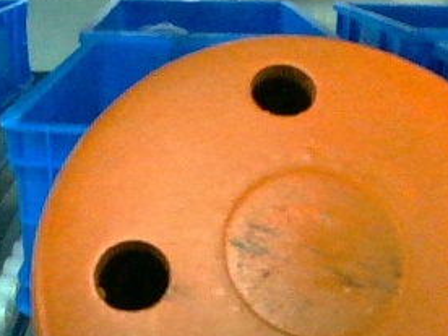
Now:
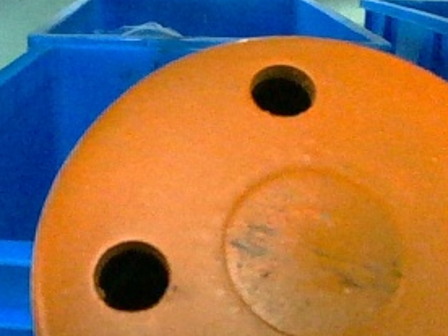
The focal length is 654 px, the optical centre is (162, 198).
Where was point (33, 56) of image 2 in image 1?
[84, 49]
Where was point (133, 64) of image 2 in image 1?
[159, 55]
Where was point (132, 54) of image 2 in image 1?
[158, 47]
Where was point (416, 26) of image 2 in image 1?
[371, 26]
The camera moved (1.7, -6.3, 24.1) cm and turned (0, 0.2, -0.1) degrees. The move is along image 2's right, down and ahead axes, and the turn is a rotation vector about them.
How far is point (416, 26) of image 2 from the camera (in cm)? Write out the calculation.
Match in image 1: (371, 26)
Lens distortion: small
Corrected for the turn = (371, 26) rotated by (0, -0.2, 0.1) degrees = (369, 27)
Shift in x = 369 - 416 = -47 px
Pixels from centre = 369 - 162 = 207 px
Depth = (focal length × move right - pixels from centre × move ahead) / shift = (654 × 1.7 - 207 × 24.1) / (-47) = (1111.8 - 4988.7) / (-47) = -3876.9 / (-47) = 82.5 cm
